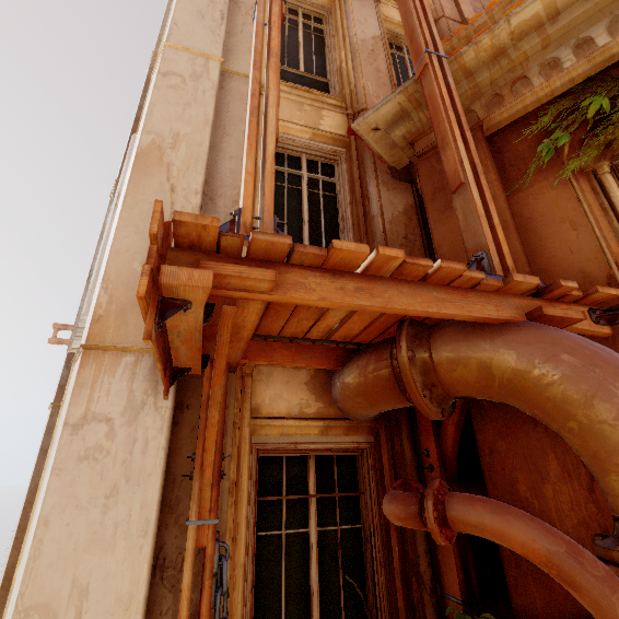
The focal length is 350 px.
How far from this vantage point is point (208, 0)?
4.82 meters

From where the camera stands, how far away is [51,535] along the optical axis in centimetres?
214

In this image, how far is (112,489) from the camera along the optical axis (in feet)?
7.59

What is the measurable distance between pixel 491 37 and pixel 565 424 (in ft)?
10.9

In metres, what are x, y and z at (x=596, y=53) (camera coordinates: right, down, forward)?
(2.38, -2.13, 2.84)

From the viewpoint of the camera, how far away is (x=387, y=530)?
10.0 feet

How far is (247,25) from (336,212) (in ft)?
10.4

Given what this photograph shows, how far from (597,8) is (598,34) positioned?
209 millimetres

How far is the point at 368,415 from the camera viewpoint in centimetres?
288

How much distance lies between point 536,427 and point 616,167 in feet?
7.48

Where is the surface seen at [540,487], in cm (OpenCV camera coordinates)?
(148, 113, 226)

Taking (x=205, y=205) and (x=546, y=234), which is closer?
(x=546, y=234)

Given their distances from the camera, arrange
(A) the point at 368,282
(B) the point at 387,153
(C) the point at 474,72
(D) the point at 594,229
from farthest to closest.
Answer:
(B) the point at 387,153, (C) the point at 474,72, (D) the point at 594,229, (A) the point at 368,282

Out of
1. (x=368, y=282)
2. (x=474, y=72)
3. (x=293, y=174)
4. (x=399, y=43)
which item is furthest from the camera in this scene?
(x=399, y=43)

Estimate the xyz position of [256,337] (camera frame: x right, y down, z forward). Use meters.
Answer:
(-0.41, 0.21, 2.67)

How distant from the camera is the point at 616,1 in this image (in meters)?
2.77

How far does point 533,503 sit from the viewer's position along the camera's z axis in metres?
2.27

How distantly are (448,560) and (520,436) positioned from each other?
1083 mm

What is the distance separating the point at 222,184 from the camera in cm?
373

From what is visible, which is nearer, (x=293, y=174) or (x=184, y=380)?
(x=184, y=380)

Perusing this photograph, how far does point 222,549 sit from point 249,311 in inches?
71.2

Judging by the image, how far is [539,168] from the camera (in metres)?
3.05

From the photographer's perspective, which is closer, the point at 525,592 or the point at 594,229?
the point at 525,592
